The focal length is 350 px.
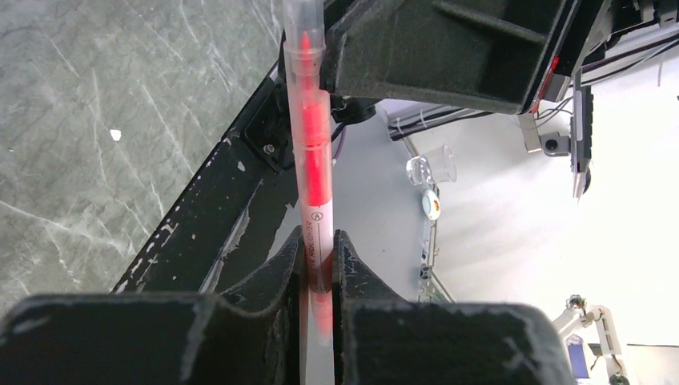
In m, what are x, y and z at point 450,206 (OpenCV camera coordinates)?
(0.399, 0.042, 1.234)

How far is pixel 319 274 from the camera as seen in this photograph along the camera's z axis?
0.09 m

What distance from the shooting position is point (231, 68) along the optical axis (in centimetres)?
41.3

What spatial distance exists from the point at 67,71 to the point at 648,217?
4.946ft

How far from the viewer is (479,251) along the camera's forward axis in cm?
146.5

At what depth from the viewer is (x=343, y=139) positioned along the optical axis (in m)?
0.59

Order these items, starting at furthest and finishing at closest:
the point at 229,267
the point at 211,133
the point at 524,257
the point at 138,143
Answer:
the point at 524,257 → the point at 211,133 → the point at 229,267 → the point at 138,143

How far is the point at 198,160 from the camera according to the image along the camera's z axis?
0.35 metres

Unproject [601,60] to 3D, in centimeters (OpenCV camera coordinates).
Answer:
(43.7, -22.3, 56.8)

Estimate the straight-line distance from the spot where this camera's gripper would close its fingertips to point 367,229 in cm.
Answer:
44.8

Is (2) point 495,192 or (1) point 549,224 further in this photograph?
(1) point 549,224

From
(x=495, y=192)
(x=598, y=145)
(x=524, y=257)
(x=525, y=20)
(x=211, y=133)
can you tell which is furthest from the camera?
(x=524, y=257)

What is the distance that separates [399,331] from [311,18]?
0.218 ft

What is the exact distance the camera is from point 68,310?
34 mm

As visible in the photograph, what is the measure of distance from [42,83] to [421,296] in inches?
26.63

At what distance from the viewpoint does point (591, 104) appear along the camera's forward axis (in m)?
0.55

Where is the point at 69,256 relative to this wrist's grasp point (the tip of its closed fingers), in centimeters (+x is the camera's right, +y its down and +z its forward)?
(-18.4, 2.6, 9.2)

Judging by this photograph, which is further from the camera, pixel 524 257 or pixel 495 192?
pixel 524 257

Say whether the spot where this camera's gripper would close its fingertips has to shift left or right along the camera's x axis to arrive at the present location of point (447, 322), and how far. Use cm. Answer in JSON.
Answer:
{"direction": "right", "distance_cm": 1.6}

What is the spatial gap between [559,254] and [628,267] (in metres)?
0.26

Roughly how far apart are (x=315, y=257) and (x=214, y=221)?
0.27 m

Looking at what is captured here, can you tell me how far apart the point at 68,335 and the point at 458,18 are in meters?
0.10

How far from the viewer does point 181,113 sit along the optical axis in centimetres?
34.2

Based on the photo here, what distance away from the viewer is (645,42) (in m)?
0.54

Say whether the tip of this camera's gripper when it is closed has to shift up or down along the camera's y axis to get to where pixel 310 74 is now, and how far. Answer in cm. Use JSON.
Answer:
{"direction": "up", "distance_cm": 4.5}

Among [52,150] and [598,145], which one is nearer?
[52,150]

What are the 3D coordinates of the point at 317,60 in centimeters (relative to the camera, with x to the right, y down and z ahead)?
(-0.5, -3.0, 7.8)
